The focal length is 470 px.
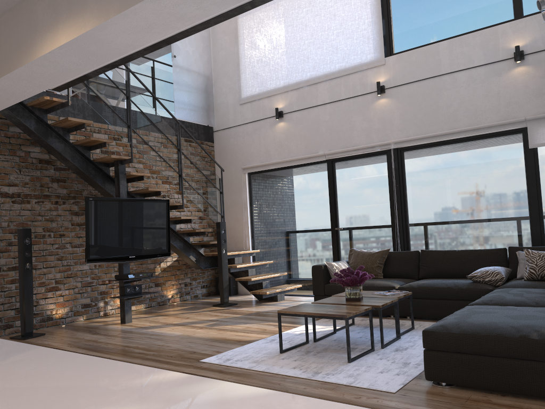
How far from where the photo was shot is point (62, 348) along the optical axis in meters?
4.54

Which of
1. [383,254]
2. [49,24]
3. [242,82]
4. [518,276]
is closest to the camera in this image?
[49,24]

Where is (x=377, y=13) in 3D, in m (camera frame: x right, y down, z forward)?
(1.44, -2.74, 6.52)

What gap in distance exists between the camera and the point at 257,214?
25.8 feet

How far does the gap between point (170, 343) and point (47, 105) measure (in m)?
2.99

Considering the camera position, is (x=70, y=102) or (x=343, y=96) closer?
(x=70, y=102)

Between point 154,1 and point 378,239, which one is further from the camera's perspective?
point 378,239

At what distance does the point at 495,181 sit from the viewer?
5.69 metres

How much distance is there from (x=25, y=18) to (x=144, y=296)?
453cm

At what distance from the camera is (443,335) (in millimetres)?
2815

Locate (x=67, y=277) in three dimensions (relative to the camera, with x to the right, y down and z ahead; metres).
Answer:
(-2.61, 0.83, 6.03)

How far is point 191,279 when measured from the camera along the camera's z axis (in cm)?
772

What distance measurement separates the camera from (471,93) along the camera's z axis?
19.0 ft

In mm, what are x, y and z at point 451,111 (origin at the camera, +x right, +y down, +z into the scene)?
(2241, -1263, 5922)

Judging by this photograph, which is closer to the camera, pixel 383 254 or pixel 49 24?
pixel 49 24

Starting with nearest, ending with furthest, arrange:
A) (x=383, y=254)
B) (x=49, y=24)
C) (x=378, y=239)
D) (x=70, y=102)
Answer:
(x=49, y=24) → (x=70, y=102) → (x=383, y=254) → (x=378, y=239)

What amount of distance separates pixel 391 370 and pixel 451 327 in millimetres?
593

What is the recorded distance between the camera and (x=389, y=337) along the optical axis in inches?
165

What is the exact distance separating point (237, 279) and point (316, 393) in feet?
13.4

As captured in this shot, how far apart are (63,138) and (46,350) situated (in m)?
4.91

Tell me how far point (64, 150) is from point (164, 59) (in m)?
4.34

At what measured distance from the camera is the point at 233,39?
8123mm

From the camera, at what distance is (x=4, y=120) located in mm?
5550
